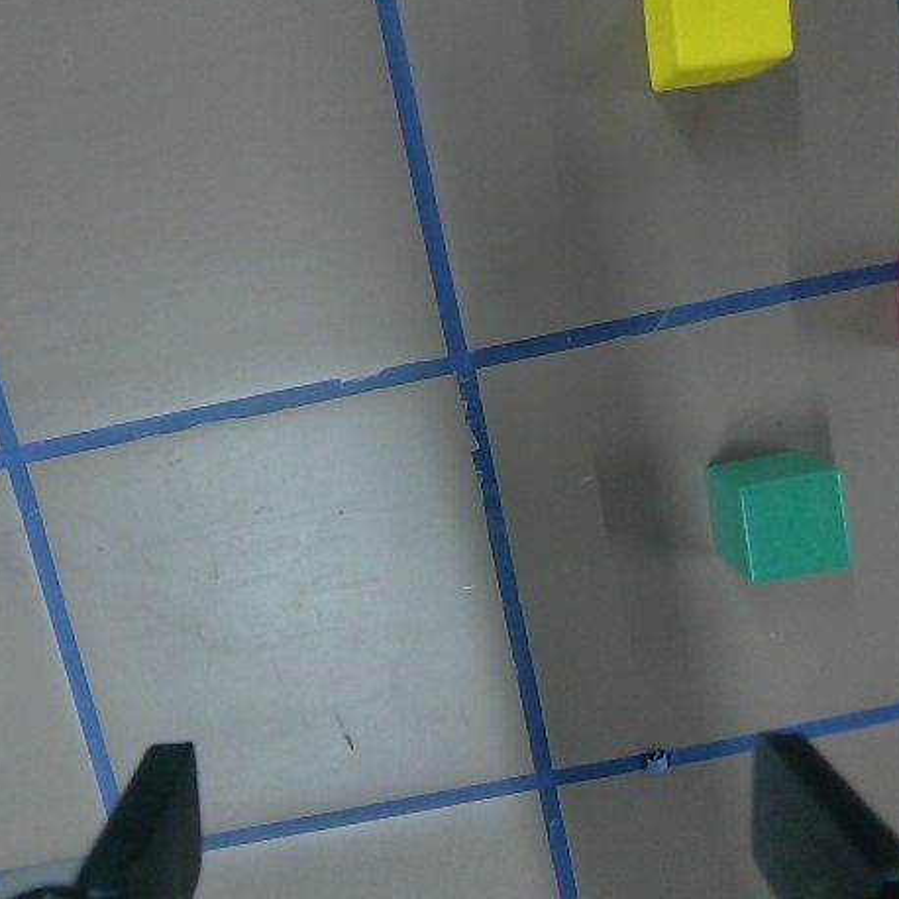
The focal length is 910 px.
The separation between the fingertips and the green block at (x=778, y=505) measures 318 mm.
